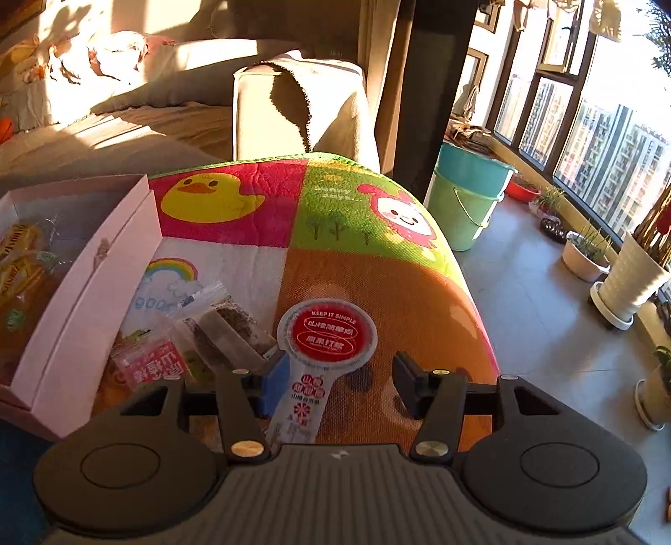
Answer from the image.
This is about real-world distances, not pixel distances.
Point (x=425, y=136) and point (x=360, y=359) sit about 1.090 meters from each other.
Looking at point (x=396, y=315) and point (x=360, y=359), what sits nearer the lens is point (x=360, y=359).
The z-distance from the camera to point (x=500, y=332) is 1.016 meters.
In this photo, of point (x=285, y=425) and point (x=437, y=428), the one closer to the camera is point (x=437, y=428).
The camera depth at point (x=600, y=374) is 0.911 meters.
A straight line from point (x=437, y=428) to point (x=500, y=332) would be 1.114 meters long.
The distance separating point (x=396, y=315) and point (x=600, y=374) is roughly 1.287 meters.
